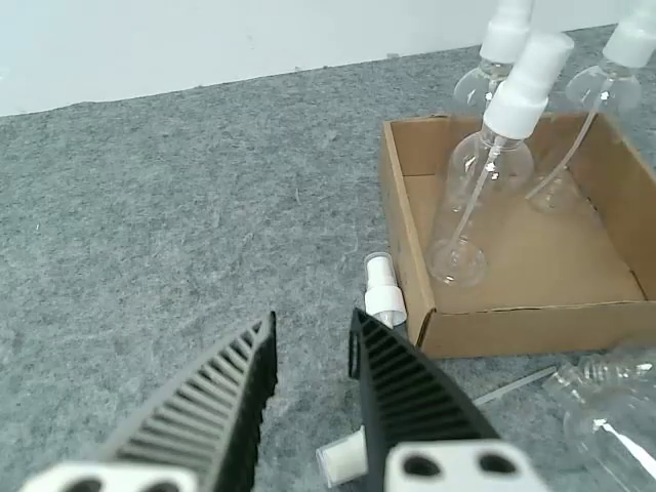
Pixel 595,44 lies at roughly 19.6 inches from the camera.
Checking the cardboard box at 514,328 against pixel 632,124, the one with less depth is the cardboard box at 514,328.
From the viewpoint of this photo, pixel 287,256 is 12.3 inches away.
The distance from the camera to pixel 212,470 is 3.0 inches.
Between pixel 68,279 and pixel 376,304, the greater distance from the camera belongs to pixel 68,279.
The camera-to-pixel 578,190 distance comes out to 13.6 inches.
